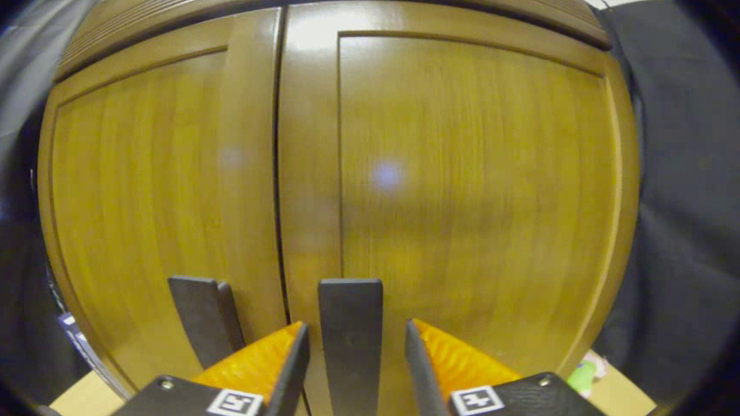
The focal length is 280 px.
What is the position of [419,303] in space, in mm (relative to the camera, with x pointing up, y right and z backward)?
(-66, 31, -156)

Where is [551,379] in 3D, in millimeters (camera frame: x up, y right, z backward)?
(-68, 65, -63)

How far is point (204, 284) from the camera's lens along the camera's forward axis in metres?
0.11

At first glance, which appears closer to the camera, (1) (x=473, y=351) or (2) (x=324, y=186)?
(1) (x=473, y=351)

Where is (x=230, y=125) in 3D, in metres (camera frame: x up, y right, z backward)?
(0.054, -0.078, -0.136)

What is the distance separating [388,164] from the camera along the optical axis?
0.14 metres

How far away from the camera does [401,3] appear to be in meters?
0.13

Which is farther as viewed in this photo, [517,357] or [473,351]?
[517,357]

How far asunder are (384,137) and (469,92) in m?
0.06

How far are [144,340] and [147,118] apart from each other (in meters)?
0.21

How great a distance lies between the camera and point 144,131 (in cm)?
13.0

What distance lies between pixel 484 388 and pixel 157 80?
25.0 cm

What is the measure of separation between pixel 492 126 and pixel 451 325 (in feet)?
0.47

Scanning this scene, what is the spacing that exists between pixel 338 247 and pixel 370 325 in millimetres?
50

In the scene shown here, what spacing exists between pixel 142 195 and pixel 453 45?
0.734ft

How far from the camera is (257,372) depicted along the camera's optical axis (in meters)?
0.09

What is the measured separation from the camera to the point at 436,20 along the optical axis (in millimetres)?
129

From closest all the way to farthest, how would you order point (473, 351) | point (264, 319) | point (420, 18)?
point (473, 351) → point (420, 18) → point (264, 319)

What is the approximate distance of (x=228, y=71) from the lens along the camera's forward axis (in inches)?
5.08

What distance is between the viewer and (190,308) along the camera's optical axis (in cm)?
11.5

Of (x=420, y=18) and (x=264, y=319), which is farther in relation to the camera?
(x=264, y=319)

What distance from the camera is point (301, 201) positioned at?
0.14m

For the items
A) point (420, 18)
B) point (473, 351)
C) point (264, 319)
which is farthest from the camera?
point (264, 319)
